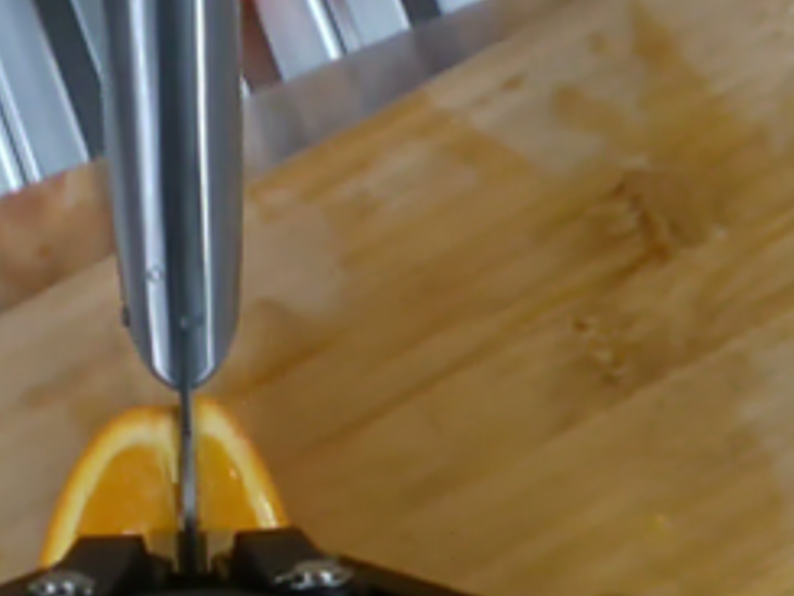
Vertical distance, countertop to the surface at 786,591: 0.016 meters
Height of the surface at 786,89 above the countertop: 0.016 meters
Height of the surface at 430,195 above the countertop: 0.016 meters
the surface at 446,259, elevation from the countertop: 0.016 meters
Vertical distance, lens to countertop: 0.327 meters
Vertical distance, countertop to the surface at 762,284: 0.016 meters
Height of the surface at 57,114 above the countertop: 0.000 meters
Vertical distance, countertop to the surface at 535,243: 0.016 meters
